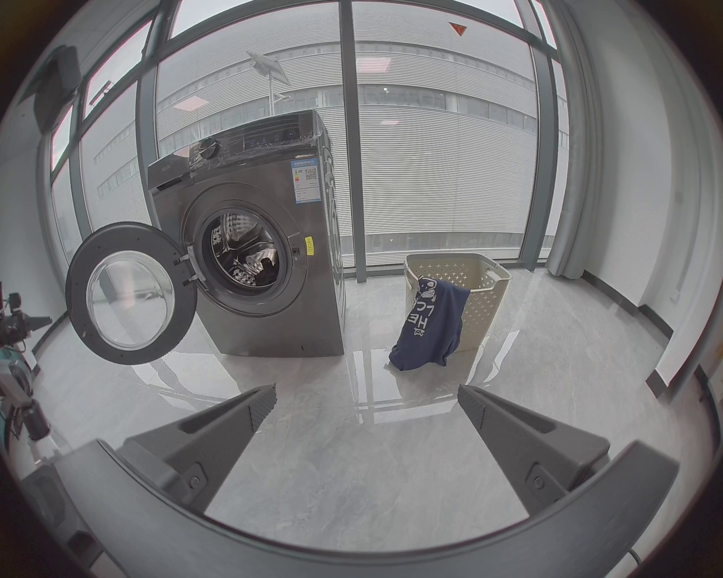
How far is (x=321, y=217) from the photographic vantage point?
1.641 ft

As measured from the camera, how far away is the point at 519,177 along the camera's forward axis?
44.97 inches

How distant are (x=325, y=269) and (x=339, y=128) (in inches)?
37.25

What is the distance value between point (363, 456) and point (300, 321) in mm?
483

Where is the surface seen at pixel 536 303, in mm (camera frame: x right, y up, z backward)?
(1131, -95, -1010)

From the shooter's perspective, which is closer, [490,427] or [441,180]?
[490,427]

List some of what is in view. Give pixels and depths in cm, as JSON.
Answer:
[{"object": "basket", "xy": [482, 275], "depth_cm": 79.0}, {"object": "navy shirt", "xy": [432, 325], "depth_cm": 61.0}]

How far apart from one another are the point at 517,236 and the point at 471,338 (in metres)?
1.316

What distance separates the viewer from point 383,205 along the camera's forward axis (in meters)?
1.228

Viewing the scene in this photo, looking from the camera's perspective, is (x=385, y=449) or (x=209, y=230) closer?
(x=385, y=449)

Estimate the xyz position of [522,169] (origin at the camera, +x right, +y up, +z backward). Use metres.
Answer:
(1.248, 0.935, -1.105)

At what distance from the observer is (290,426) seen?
536mm

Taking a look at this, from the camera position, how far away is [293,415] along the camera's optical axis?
571mm

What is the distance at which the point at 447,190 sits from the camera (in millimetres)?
1198

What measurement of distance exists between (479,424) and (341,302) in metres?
0.740

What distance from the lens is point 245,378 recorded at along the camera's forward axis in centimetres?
69.0

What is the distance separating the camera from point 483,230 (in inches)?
54.07
